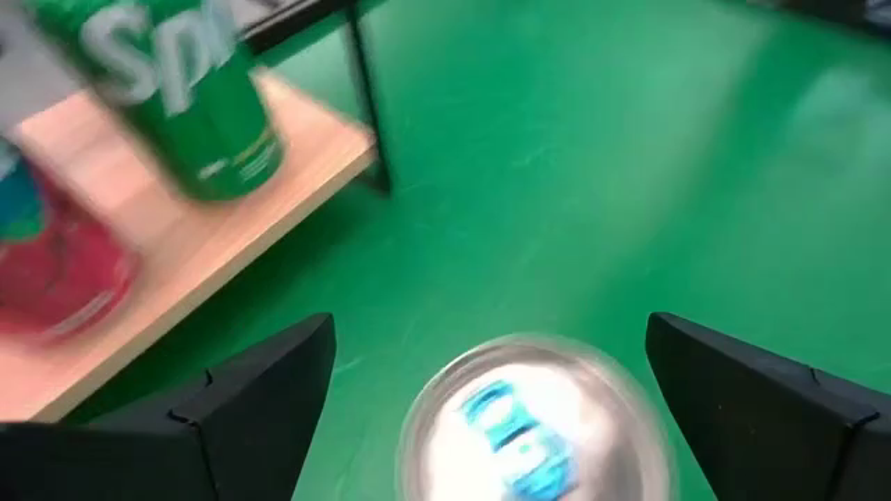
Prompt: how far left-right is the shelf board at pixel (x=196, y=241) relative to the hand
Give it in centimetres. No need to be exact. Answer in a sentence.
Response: The TCP must translate sideways to align with the shelf board at pixel (x=196, y=241), by 14 centimetres left.

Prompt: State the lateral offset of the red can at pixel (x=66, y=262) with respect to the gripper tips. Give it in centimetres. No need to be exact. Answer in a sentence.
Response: The lateral move that lines the hand up with the red can at pixel (x=66, y=262) is 17 centimetres left.

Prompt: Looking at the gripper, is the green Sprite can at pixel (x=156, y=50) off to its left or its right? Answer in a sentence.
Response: The green Sprite can at pixel (x=156, y=50) lies to the gripper's left.

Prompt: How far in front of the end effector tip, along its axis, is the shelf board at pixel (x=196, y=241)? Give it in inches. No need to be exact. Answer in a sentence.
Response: Counting only the direction the gripper points, the shelf board at pixel (x=196, y=241) is ahead of the jaw tips by 5 inches.

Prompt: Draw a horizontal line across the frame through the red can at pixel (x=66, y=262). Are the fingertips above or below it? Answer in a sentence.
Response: The fingertips appear below the red can at pixel (x=66, y=262) in the frame.

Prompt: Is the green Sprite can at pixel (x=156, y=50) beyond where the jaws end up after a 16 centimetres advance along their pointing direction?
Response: No

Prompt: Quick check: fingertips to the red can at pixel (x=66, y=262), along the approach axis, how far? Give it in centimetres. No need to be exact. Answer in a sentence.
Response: The remaining forward travel before the fingers are even with the red can at pixel (x=66, y=262) is 8 centimetres.

